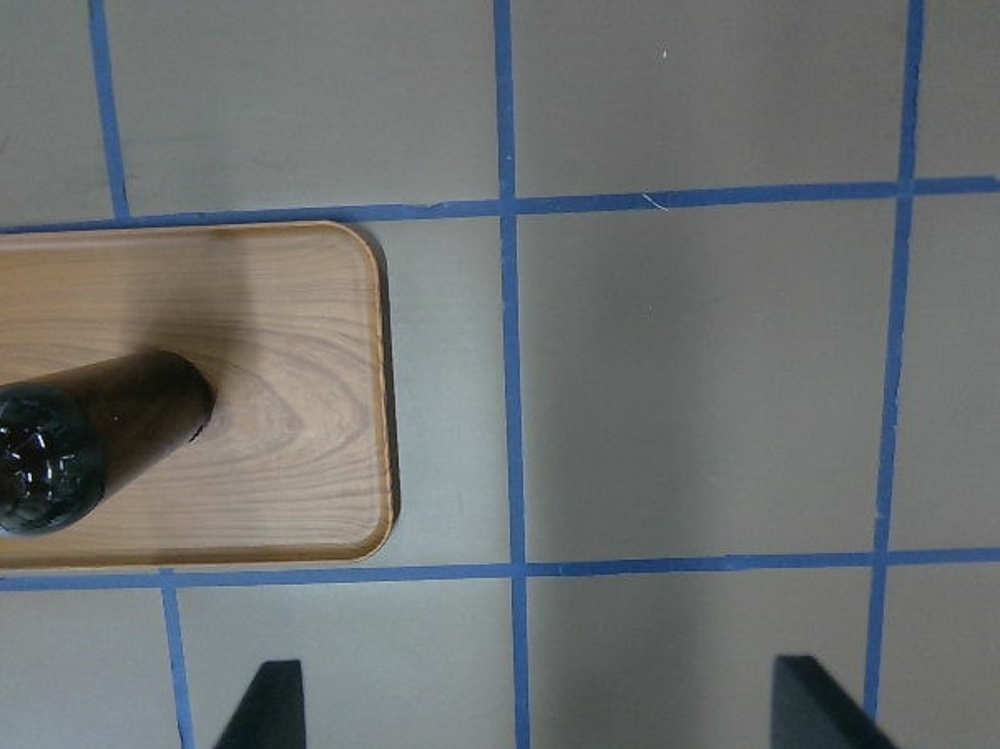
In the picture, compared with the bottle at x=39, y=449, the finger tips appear lower.
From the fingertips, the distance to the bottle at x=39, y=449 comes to 274 mm.
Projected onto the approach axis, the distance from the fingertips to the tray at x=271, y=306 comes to 344 mm.
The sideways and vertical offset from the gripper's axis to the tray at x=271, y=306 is 144 mm to the left and 80 mm up.
